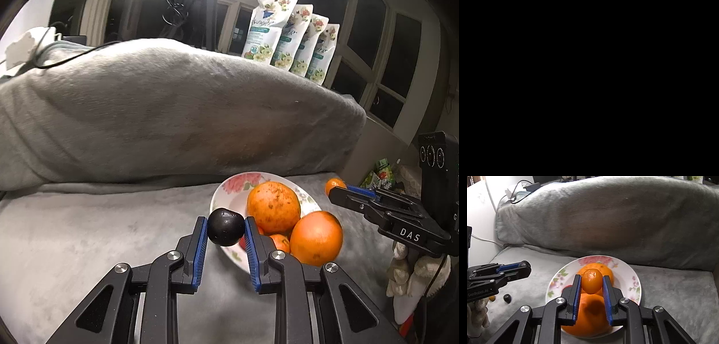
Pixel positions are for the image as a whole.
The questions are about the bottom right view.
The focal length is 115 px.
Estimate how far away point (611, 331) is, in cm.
13.1
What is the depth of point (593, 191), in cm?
19.4
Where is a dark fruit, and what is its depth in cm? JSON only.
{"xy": [507, 298], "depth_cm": 22.3}
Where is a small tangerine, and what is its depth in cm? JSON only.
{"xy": [591, 281], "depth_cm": 11.1}
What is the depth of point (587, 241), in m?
0.267
